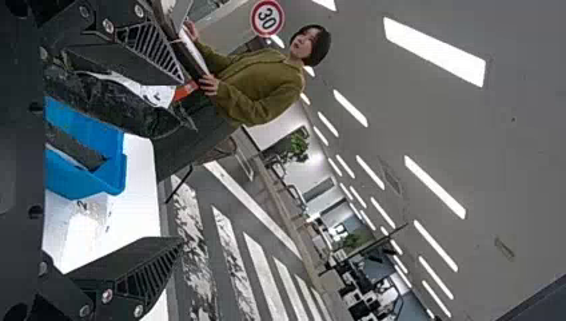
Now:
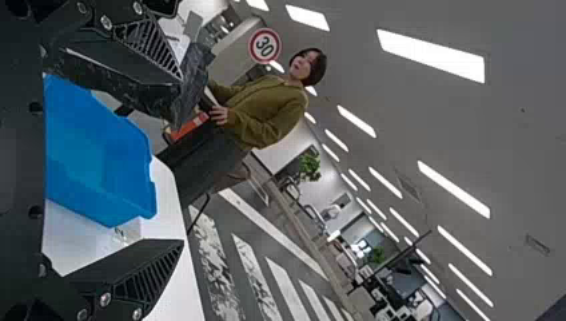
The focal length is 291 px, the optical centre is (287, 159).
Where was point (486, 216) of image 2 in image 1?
[461, 216]
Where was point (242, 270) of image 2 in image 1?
[218, 244]
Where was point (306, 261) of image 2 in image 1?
[283, 239]
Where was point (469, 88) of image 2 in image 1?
[466, 91]
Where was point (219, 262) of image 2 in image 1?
[196, 234]
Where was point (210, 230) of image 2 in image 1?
[190, 201]
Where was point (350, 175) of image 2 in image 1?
[337, 161]
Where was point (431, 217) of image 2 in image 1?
[409, 211]
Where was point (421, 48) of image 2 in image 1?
[425, 43]
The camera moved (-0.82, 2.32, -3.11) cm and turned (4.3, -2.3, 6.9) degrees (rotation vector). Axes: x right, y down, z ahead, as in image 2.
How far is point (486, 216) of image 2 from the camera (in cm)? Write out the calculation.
Match in image 1: (461, 216)
Lens distortion: small
With the camera's turn undone = (461, 216) rotated by (-4.3, 2.3, -6.9) degrees = (487, 218)
Parallax in y = 218 - 216 = 2 px, too small to triangulate
Estimated depth ≈ 394.1 cm
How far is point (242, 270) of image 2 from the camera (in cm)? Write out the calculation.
Match in image 1: (218, 244)
Lens distortion: small
With the camera's turn undone = (218, 244) rotated by (-4.3, 2.3, -6.9) degrees = (241, 275)
Parallax in y = 275 - 270 = 5 px, too small to triangulate
Estimated depth ≈ 290.9 cm
